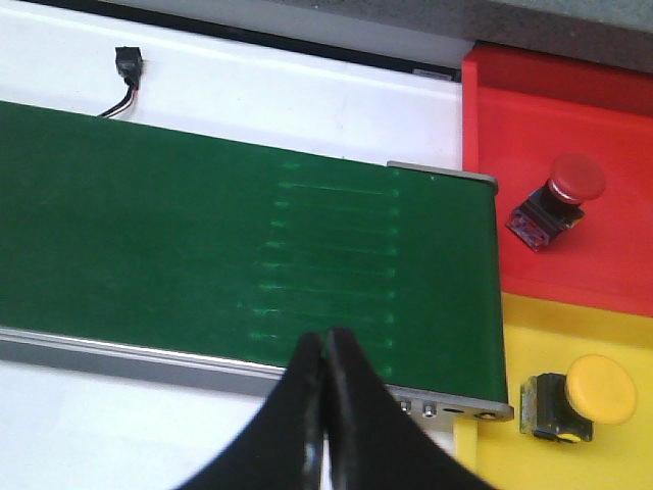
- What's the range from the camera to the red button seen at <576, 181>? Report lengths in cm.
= 34.7
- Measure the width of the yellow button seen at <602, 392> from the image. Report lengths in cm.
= 3.7
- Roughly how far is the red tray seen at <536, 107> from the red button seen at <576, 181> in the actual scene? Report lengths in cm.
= 16.7
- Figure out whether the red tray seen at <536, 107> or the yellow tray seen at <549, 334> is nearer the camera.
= yellow tray
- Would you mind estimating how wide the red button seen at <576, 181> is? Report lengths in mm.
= 37
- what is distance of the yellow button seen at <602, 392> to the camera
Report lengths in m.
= 0.274
